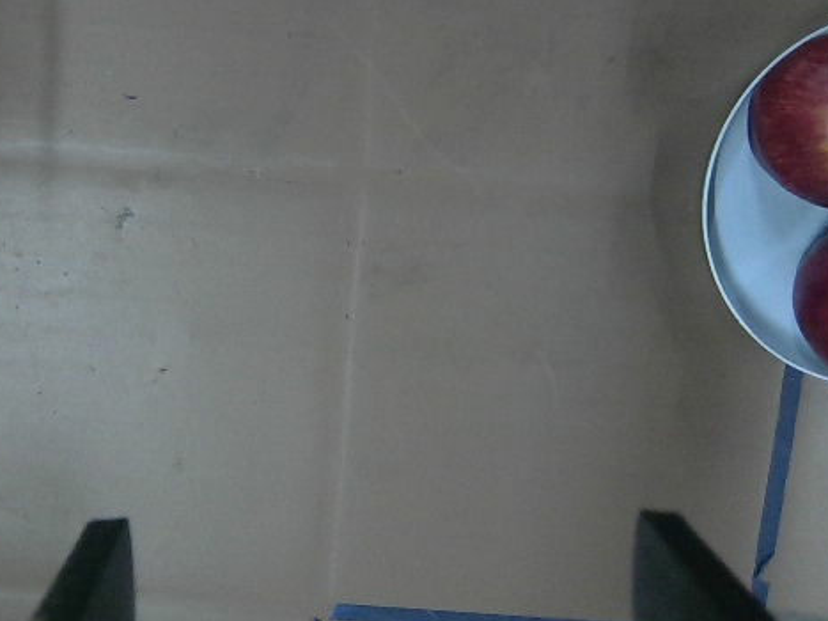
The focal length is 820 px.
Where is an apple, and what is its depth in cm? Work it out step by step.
Pixel: (816, 105)
Edges: (814, 38), (814, 203)
Apparent span = 203 − 38 = 165 px
Actual span ≈ 7.3 cm
Depth = focal length × actual span ÷ apparent span = 820 × 7.3 ÷ 165 = 36.3 cm
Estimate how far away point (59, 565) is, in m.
0.450
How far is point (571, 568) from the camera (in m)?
0.447
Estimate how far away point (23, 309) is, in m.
0.430
